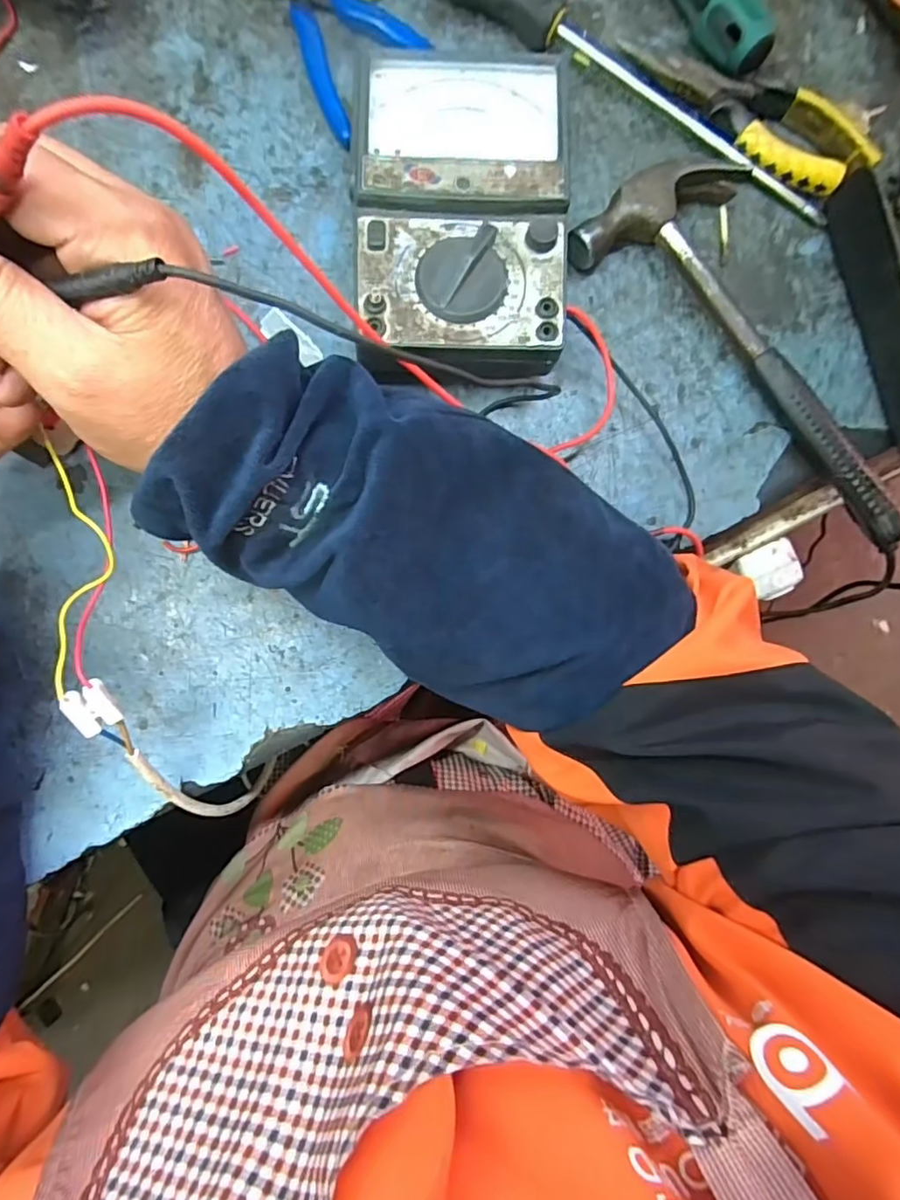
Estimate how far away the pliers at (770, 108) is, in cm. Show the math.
Opposite edges: (620, 42), (880, 162)
Physical size across the view ≈ 17.2 cm
Size in the image = √((880 − 620)² + (162 − 42)²) = 286 px
Focal length ≈ 580 px
Depth = focal length × physical size / size in the image = 580 × 17.2 / 286 = 34.9 cm
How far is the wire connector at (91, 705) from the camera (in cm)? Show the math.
Opposite edges: (71, 690), (100, 734)
Physical size across the view ≈ 2.4 cm
Size in the image = √((100 − 71)² + (734 − 690)²) = 53 px
Depth = focal length × physical size / size in the image = 580 × 2.4 / 53 = 26.3 cm
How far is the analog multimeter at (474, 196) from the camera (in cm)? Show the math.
Opposite edges: (465, 54), (465, 369)
Physical size across the view ≈ 17.5 cm
Size in the image = 369 − 54 = 315 px
Depth = focal length × physical size / size in the image = 580 × 17.5 / 315 = 32.2 cm
